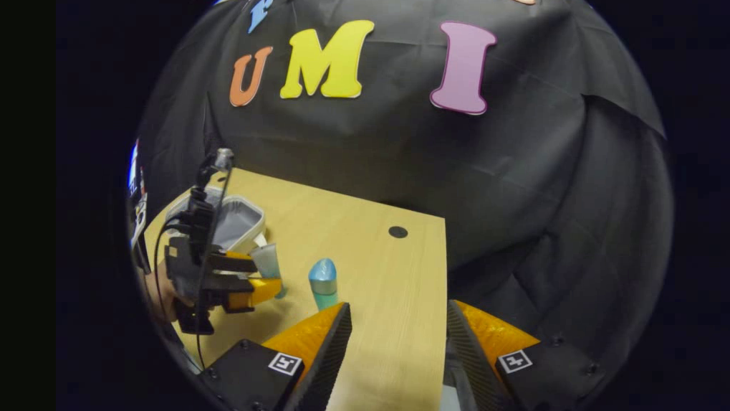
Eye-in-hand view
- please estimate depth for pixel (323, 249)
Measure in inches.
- 22.8 inches
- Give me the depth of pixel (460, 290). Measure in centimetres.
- 92.6 centimetres
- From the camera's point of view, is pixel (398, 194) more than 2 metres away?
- No
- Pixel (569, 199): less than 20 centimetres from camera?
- No
